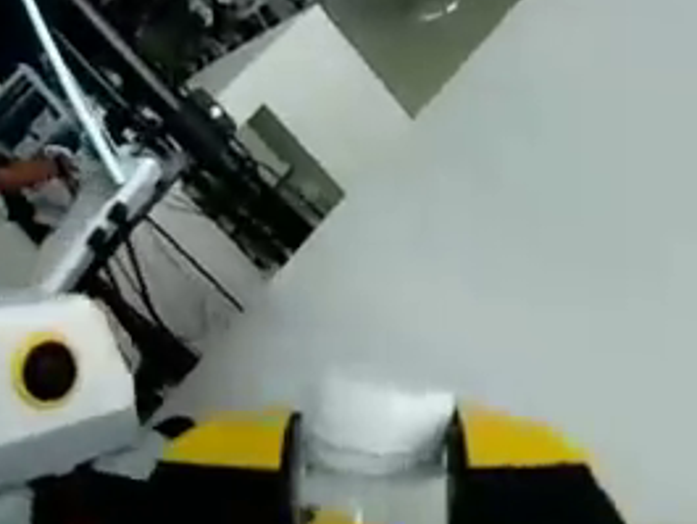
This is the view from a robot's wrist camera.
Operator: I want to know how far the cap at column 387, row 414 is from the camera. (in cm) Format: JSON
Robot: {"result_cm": 11.3}
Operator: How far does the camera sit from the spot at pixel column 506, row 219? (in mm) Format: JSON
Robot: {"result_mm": 322}
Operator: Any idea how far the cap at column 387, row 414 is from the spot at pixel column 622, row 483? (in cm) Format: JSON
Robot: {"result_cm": 11.8}
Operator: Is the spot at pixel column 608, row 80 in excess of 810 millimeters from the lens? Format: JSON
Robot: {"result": false}
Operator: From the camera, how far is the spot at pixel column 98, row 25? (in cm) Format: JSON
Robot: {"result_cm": 45.9}
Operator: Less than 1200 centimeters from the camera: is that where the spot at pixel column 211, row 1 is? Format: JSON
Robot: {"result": true}
